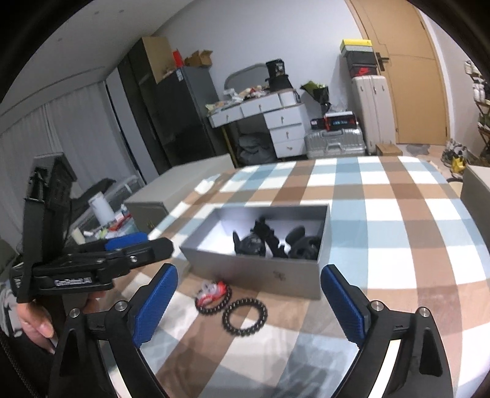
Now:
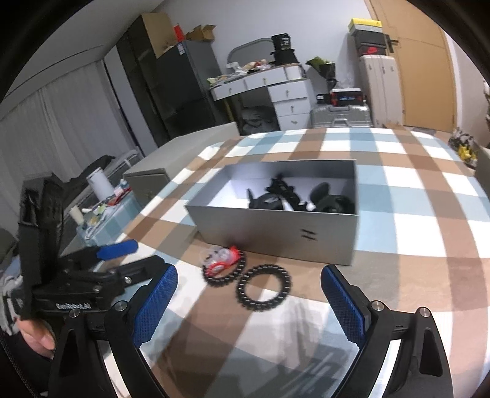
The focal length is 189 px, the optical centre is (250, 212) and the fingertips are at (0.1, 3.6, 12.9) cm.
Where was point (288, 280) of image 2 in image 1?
[265, 312]
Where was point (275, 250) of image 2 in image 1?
[256, 286]
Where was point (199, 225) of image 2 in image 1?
[192, 263]
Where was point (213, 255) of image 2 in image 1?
[203, 290]
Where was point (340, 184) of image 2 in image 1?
[316, 226]
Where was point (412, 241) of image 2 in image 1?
[384, 274]
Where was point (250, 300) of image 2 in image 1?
[233, 327]
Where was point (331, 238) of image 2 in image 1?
[299, 279]
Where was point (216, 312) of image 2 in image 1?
[206, 336]
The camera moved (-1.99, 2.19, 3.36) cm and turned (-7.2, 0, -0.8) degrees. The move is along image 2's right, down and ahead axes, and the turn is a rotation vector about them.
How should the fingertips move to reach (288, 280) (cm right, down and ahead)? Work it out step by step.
In image 1: (265, 312)
Lens distortion: large, but it mostly cancels out here
Without the rotation = (265, 312) rotated by (7.2, 0, 0.8) degrees = (263, 284)
Parallax in x = 263 - 288 = -25 px
Pixels from centre = 263 - 250 = 13 px
Depth = (focal length * move right - pixels from centre * move ahead) / parallax = (189 * (-1.99) - 13 * 3.36) / (-25) = (-376.11 - 43.68) / (-25) = -419.79 / (-25) = 16.8 cm
Right of the camera ≈ 3.6 cm
Down from the camera ≈ 6.4 cm
From the fingertips = (right, down, depth) - fingertips = (3.6, 6.4, 16.8) - (0.1, 3.6, 12.9) = (3.5, 2.8, 3.9) cm
Between the fingers? no
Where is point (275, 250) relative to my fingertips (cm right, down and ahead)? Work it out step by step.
In image 1: (256, 286)
Lens distortion: small
Without the rotation = (256, 286) rotated by (7.2, 0, 0.8) degrees = (255, 260)
Parallax in x = 255 - 275 = -20 px
Pixels from centre = 255 - 250 = 5 px
Depth = (focal length * move right - pixels from centre * move ahead) / parallax = (189 * (-1.99) - 5 * 3.36) / (-20) = (-376.11 - 16.8) / (-20) = -392.91 / (-20) = 19.6 cm
Right of the camera = (x - centre x) * depth / focal length = (275 - 250) * 19.6 / 189 = 2.6 cm
Down from the camera = (y - centre y) * depth / focal length = (250 - 212) * 19.6 / 189 = 3.9 cm
From the fingertips = (right, down, depth) - fingertips = (2.6, 3.9, 19.6) - (0.1, 3.6, 12.9) = (2.5, 0.3, 6.7) cm
Between the fingers? no
